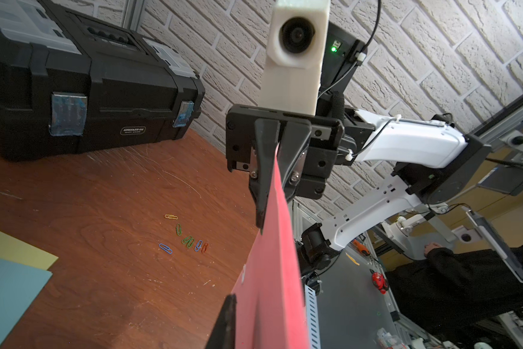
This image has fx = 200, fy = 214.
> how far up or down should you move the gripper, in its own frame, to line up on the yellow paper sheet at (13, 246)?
10.2 centimeters down
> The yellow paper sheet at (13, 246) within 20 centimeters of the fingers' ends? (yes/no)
no
